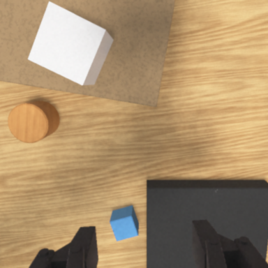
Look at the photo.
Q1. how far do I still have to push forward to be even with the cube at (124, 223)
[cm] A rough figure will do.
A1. 9

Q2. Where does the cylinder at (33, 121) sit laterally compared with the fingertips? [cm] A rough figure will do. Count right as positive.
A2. -9

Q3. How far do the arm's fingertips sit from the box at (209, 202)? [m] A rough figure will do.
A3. 0.11

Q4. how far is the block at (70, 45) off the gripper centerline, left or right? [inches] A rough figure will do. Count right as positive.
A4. -2

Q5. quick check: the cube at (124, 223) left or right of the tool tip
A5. left

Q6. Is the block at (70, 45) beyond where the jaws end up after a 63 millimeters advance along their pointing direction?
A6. No

